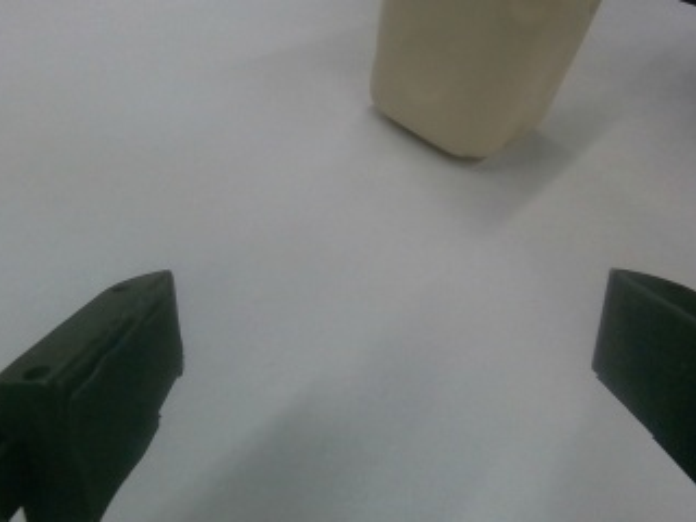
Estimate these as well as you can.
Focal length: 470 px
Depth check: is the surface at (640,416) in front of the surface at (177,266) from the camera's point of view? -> Yes
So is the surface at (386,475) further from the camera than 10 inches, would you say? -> No
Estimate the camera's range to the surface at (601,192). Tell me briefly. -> 9.5 inches or so.
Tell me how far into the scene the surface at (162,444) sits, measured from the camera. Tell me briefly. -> 5.1 inches.
